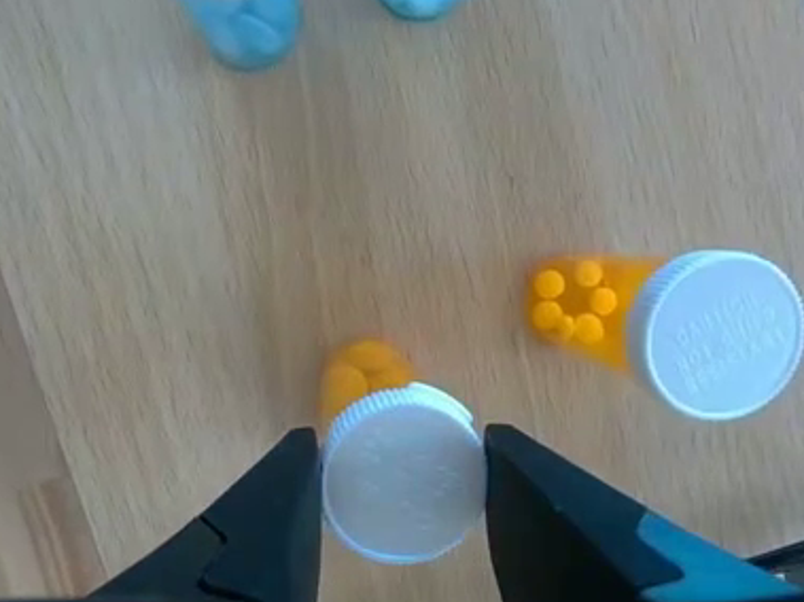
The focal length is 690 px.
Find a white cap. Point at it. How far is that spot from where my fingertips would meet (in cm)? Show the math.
Where the fingertips would meet: at (410, 453), depth ~ 10.9 cm
White cap: at (402, 444), depth ~ 10.1 cm
Ahead = object depth - fingertip depth = 10.1 - 10.9 = -0.8 cm
Right of the fingertips ~ -0.2 cm
Down from the fingertips ~ -0.3 cm
Straight-line distance = sqrt(ahead**2 + right**2 + down**2) = sqrt((-0.8)**2 + (-0.2)**2 + (-0.3)**2) = 0.9 cm
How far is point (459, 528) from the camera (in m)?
0.103
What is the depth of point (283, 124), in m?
0.154
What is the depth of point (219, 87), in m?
0.152
